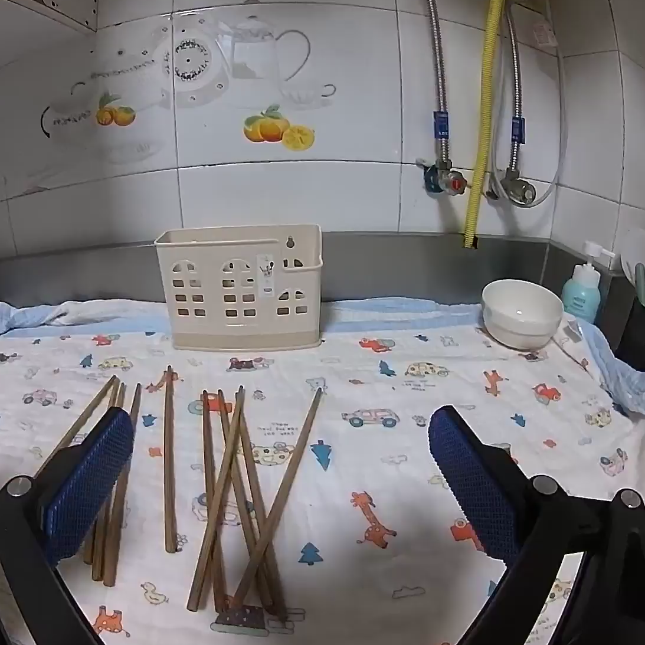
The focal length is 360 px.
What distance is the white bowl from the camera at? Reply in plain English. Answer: The estimated depth of the white bowl from the camera is 46.1 centimeters.
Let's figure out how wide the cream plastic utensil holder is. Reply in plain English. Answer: Measured across, the cream plastic utensil holder comes to 18.9 centimeters.
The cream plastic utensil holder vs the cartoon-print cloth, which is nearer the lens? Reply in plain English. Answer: Between the cream plastic utensil holder and the cartoon-print cloth, the one closer to the camera is the cartoon-print cloth.
